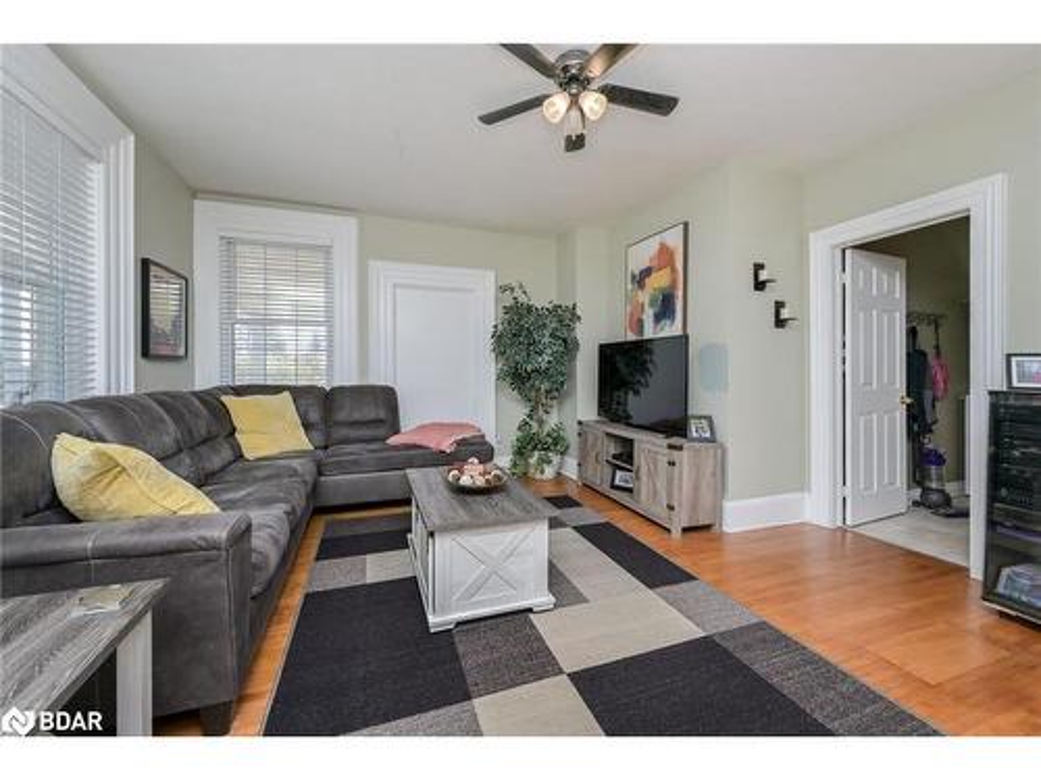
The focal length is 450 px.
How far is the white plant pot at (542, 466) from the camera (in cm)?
447.3
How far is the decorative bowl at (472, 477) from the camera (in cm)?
217.4
